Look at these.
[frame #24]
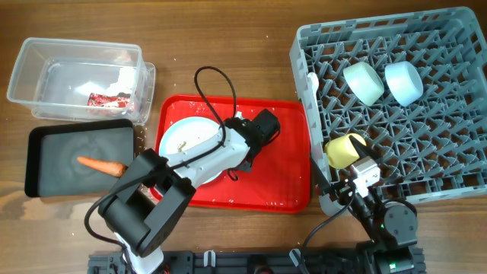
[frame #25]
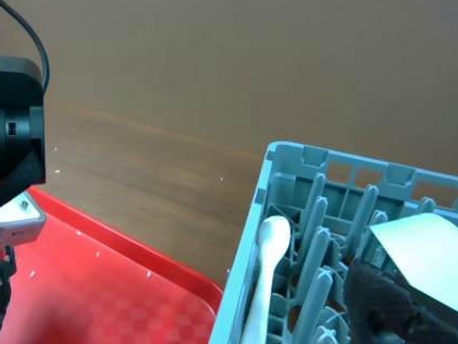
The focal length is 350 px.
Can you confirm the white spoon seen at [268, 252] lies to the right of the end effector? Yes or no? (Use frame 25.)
Yes
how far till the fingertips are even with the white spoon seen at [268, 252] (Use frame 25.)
17.0 cm
